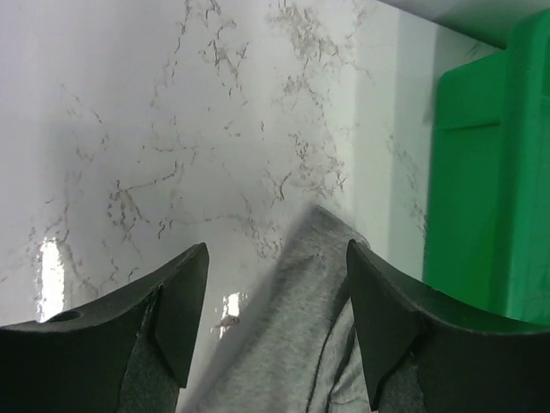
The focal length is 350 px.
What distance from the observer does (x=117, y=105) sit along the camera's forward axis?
0.443 ft

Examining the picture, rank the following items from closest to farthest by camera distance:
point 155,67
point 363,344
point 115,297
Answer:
point 115,297
point 363,344
point 155,67

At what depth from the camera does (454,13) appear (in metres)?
0.196

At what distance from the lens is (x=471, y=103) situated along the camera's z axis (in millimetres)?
179

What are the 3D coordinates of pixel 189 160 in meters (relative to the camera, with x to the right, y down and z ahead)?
(-0.037, -0.020, 0.149)

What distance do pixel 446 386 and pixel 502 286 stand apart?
0.127m

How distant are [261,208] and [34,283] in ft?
0.316

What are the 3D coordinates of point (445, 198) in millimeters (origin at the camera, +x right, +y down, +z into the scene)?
(100, -5, 201)

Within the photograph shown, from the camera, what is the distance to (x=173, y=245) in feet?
0.492

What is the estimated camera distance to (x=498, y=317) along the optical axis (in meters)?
0.071

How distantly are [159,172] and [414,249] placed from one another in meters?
0.158

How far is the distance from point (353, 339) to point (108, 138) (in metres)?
0.160

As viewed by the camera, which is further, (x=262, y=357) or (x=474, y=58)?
(x=474, y=58)

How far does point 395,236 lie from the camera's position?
0.205 metres

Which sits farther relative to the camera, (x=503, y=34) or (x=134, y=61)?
(x=503, y=34)

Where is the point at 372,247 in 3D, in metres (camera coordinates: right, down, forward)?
(0.056, 0.024, 0.199)

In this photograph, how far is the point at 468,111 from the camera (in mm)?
180

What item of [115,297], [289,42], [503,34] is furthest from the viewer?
[503,34]

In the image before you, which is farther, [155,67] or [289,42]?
[289,42]

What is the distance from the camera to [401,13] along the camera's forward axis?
0.624ft

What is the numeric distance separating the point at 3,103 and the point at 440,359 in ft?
0.499

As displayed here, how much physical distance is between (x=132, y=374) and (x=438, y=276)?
0.185m

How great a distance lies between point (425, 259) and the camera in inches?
8.56
